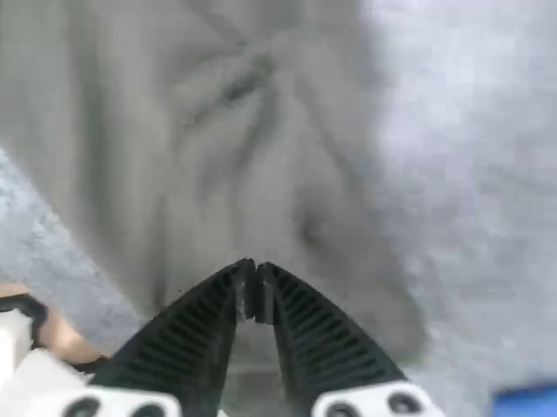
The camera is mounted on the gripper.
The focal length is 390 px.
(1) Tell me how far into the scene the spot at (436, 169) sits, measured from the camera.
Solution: Its depth is about 17.1 cm.
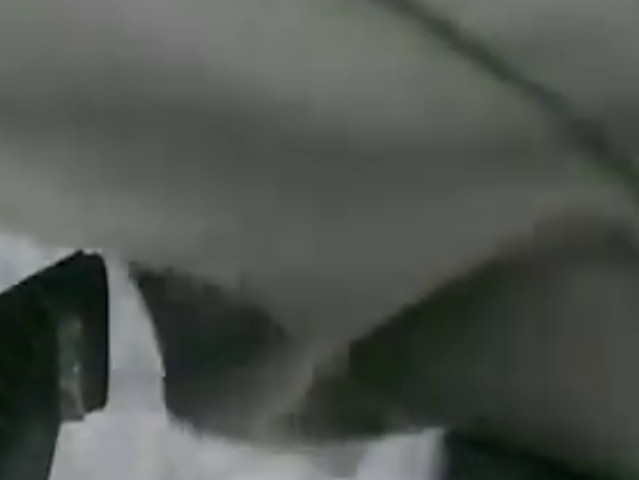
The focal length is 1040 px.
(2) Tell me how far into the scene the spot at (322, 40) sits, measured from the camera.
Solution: Its depth is about 11.2 cm.
